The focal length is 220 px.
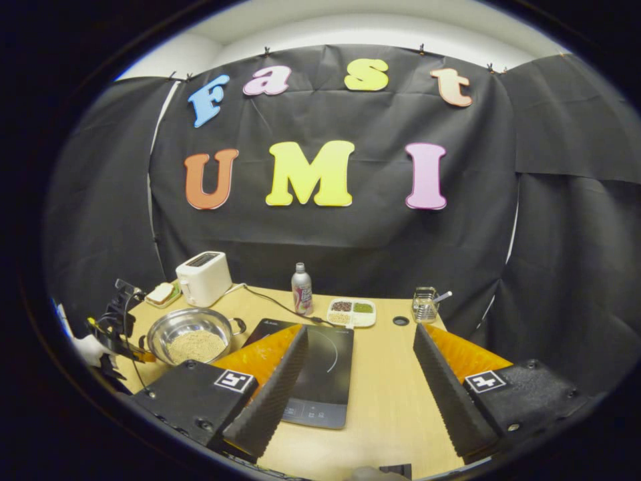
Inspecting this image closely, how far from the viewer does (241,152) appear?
0.832 meters

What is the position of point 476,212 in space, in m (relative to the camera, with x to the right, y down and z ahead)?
(0.618, -0.137, 0.699)

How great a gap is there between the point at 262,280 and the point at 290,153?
62.5 centimetres

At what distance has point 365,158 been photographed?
0.766 meters

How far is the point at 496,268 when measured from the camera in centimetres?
70.9

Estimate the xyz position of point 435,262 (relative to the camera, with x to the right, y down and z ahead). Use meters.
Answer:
(0.462, 0.103, 0.784)

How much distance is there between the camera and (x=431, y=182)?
2.359 feet

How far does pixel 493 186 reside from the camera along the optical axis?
65.0cm

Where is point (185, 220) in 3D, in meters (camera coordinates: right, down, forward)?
(-0.695, -0.114, 0.938)

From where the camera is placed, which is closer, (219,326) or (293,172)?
(219,326)

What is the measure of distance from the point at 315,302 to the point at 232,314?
31.1 centimetres

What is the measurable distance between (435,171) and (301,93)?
698mm

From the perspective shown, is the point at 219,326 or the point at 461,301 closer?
the point at 219,326

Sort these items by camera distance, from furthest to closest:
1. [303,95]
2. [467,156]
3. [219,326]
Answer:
[303,95]
[467,156]
[219,326]

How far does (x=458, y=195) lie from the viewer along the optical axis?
70.6 cm

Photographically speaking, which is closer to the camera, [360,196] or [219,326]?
[219,326]

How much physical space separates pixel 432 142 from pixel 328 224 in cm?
56.2

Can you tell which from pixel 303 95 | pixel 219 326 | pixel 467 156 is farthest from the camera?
pixel 303 95

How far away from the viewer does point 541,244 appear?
0.465m

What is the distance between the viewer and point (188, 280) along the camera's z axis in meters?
0.636

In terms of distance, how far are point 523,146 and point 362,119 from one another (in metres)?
0.715

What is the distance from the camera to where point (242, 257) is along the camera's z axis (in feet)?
3.045

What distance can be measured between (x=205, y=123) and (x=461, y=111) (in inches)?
47.95
